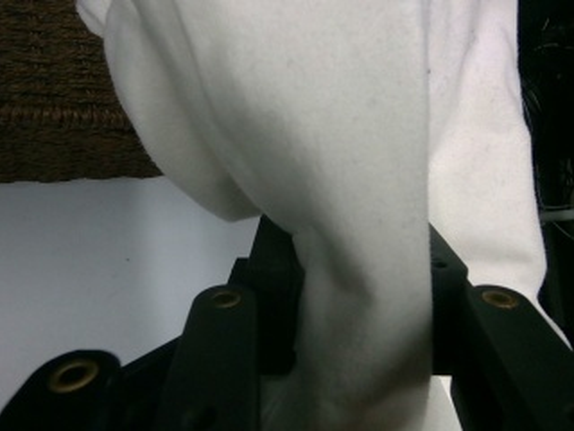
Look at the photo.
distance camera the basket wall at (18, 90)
About 254 mm from the camera.
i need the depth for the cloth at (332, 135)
Close to 65 mm.
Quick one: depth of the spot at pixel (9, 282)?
Roughly 242 mm from the viewpoint.
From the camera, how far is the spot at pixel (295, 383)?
It's roughly 81 mm from the lens.
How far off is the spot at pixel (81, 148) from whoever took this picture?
Somewhere near 194 mm.
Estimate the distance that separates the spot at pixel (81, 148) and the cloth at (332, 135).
Around 169 mm.
